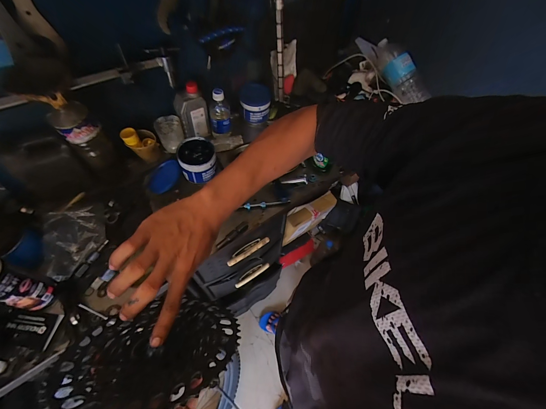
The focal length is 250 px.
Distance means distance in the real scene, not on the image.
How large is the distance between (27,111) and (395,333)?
28.28 inches

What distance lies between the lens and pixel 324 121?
37.3 cm

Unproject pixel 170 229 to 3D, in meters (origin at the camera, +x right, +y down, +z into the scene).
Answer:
(-0.129, 0.032, 0.319)

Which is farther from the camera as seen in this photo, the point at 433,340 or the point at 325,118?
the point at 325,118

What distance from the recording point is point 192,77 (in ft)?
2.273

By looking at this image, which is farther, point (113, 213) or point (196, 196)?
point (113, 213)

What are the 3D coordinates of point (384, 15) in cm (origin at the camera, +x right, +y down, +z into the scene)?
(38.4, -64.9, 86.8)

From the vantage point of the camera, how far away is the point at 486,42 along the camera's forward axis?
0.772 meters

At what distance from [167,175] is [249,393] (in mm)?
1058

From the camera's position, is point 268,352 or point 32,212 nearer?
point 32,212

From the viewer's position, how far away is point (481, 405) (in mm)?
150

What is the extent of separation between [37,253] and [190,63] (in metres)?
0.574

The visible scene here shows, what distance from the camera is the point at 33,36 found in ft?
1.464

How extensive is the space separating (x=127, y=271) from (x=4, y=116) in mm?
492

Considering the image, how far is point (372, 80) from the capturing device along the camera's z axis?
873mm

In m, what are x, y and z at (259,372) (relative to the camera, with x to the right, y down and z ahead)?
(-0.064, 0.802, 1.208)

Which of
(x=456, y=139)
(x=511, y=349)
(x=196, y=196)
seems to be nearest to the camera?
(x=511, y=349)

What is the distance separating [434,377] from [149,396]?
245mm

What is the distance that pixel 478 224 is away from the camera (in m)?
0.179

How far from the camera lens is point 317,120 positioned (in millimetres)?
378

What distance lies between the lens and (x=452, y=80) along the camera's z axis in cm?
86.7

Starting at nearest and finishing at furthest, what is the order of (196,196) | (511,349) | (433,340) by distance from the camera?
(511,349), (433,340), (196,196)
